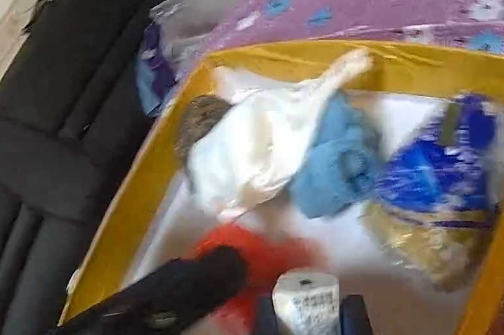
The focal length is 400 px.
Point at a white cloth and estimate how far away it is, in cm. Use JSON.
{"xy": [258, 146], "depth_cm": 17.5}
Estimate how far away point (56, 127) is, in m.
0.91
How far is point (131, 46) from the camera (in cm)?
100.1
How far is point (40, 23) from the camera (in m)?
0.90
